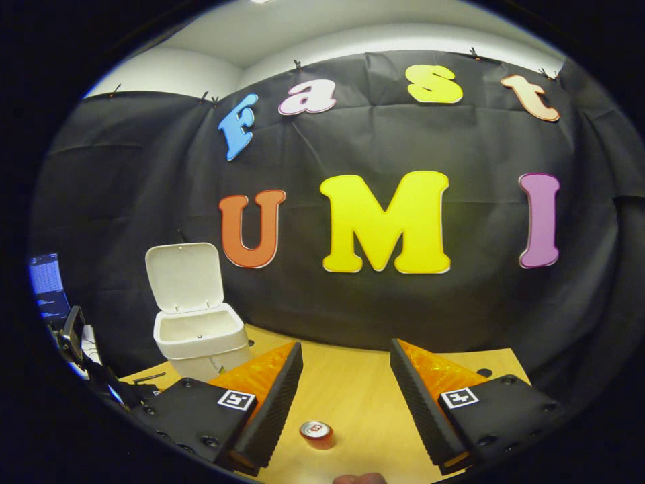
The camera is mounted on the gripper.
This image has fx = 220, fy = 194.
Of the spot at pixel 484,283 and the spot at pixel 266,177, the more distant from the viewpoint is the spot at pixel 266,177.
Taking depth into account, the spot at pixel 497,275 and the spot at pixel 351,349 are 56.3 centimetres apart.
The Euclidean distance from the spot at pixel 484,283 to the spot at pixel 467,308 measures 9.9 centimetres.
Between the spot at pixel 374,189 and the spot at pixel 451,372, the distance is 56.5 centimetres.
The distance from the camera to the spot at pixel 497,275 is 43.8 centimetres.
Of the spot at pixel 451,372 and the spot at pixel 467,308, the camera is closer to the spot at pixel 451,372.
